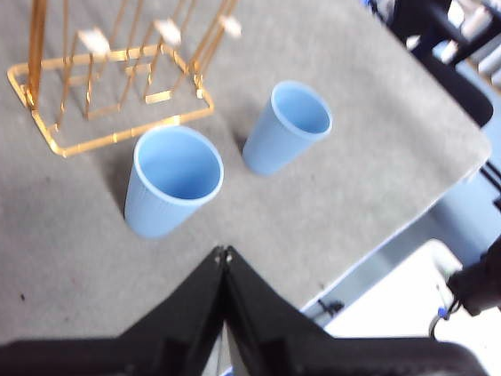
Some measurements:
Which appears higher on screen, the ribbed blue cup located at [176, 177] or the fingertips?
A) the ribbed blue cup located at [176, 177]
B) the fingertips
A
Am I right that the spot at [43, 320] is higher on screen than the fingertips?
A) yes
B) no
B
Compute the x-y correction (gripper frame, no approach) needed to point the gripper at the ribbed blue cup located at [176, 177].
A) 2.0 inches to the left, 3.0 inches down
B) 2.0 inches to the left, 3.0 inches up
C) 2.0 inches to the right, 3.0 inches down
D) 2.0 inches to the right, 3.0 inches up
A
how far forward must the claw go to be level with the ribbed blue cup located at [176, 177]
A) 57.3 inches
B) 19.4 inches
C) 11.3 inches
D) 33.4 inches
C
